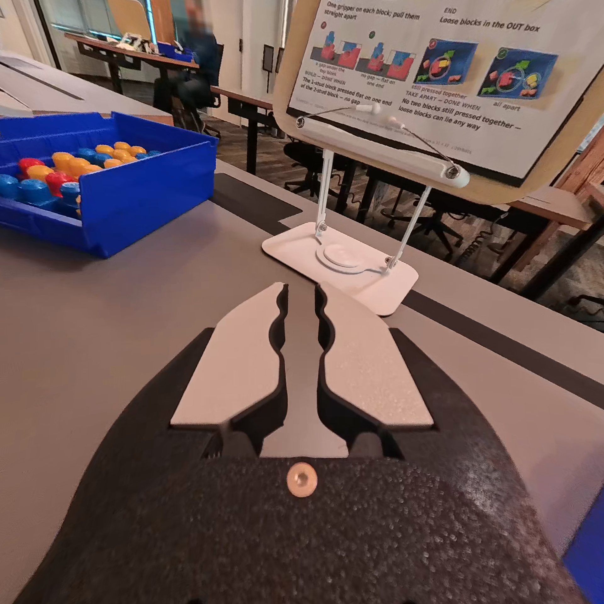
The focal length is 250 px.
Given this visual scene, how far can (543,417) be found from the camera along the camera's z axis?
25.4 cm

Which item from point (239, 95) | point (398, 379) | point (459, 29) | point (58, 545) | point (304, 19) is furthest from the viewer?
point (239, 95)

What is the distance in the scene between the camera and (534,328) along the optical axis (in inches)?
14.46

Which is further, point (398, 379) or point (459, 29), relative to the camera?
point (459, 29)

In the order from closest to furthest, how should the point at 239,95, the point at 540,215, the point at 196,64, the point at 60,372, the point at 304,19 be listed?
the point at 60,372 → the point at 304,19 → the point at 540,215 → the point at 239,95 → the point at 196,64

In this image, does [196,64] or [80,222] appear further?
[196,64]

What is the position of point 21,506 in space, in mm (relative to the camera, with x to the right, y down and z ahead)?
(-161, 117, 145)

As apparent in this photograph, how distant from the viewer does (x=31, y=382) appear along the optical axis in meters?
0.195

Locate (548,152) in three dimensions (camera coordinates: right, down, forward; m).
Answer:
(0.211, -0.128, 0.217)

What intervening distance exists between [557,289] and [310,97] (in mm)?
2695

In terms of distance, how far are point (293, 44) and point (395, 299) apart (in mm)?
352

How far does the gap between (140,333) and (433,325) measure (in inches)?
13.40

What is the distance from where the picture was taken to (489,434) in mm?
61

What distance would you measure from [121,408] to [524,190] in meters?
0.390

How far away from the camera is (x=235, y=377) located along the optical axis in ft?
0.246

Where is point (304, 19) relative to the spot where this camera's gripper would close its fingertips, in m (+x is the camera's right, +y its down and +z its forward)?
(0.003, -0.333, 0.162)

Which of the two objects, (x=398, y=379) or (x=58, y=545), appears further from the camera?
(x=398, y=379)

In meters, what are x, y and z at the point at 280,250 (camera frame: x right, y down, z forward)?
(-0.033, -0.080, 0.396)

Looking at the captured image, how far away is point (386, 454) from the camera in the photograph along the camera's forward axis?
6.3 cm

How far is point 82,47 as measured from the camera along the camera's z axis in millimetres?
2570

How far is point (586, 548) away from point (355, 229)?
0.475m

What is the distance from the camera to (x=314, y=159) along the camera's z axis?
207.4cm

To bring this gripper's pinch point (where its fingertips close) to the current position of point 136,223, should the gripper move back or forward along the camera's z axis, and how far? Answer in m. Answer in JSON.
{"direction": "forward", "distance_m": 0.195}

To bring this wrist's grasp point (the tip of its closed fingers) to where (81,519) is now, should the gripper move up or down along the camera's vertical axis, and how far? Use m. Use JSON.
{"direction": "down", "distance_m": 0.049}

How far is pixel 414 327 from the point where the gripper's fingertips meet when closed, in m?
0.233

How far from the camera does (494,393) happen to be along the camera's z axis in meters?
0.266

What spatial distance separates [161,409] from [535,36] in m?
0.368
